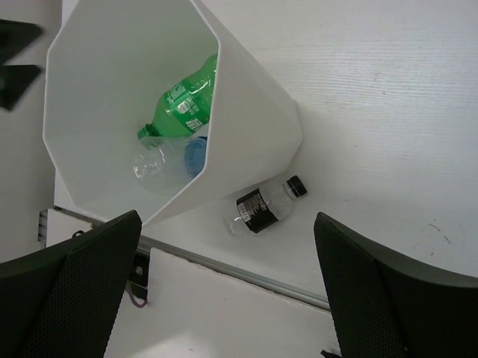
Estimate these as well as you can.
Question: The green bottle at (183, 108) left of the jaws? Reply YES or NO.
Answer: YES.

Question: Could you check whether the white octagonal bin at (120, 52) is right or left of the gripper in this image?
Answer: Left.

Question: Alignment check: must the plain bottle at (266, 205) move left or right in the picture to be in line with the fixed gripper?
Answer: Left.

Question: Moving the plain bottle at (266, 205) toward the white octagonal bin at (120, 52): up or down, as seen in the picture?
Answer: Up.

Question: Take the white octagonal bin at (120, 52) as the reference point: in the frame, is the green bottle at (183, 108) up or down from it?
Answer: Down.

